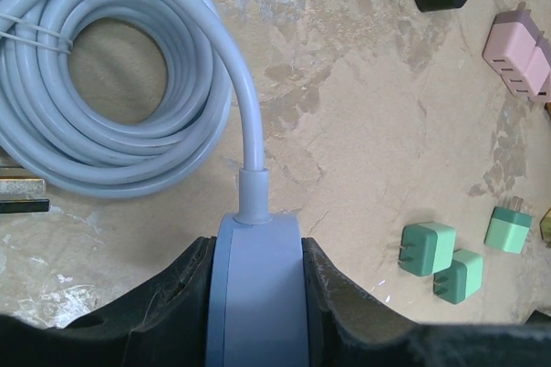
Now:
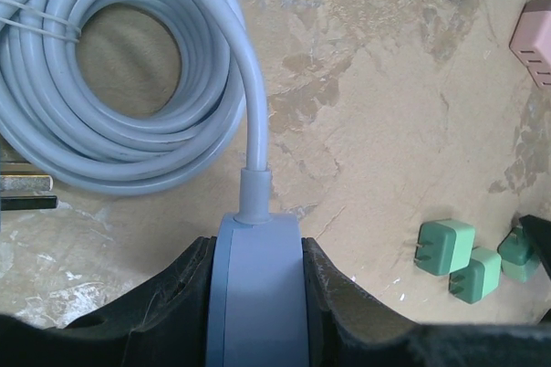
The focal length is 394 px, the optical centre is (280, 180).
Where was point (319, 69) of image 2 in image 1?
[300, 79]
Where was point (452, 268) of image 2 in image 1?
[434, 269]
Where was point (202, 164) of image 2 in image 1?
[189, 168]
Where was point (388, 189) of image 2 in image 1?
[370, 193]
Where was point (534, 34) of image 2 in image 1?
[504, 44]
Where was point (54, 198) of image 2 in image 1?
[46, 202]
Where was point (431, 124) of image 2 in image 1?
[410, 130]
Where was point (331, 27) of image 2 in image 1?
[310, 39]
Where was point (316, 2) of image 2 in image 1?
[295, 15]
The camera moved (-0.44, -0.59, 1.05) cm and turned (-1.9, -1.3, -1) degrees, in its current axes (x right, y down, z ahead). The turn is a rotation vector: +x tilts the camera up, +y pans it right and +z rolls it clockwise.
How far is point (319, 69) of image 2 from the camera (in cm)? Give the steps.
In image 1: (300, 79)
Lens distortion: small
With the camera's turn undone = (300, 79) rotated by (1.9, 1.3, 1) degrees = (311, 65)
Disparity in x = 311 − 319 = -8 px, too small to triangulate
Depth by eye ≈ 24.8 cm
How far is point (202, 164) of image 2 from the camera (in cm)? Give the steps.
In image 1: (189, 168)
Lens distortion: small
With the camera's turn undone = (189, 168) rotated by (1.9, 1.3, 1) degrees = (199, 153)
Disparity in y = 153 − 164 = -11 px
Pixels from centre = 153 − 180 = -27 px
Depth = (focal length × move down − pixels from centre × move ahead) / disparity = (394 × (-0.59) − (-27) × 1.05) / (-11) = (-232.46 − (-28.35)) / (-11) = -204.11 / (-11) = 18.6 cm
